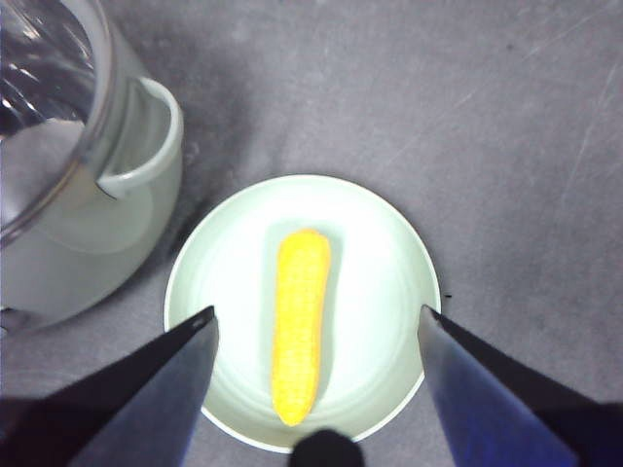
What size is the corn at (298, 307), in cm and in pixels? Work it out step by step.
Real size: about 13.5 cm
Edge pixels: (288, 424), (306, 228)
Size in pixels = sqrt((306 - 288)^2 + (424 - 228)^2) = 197 px
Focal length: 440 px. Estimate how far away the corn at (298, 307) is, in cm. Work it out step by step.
Depth = focal length * real size / size in pixels = 440 * 13.5 / 197 = 30.2 cm
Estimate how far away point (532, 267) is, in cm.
34.9
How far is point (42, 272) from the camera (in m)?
0.256
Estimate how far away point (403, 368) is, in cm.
31.8
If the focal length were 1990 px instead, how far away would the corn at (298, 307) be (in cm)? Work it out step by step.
Depth = focal length * real size / size in pixels = 1990 * 13.5 / 197 = 136.4 cm
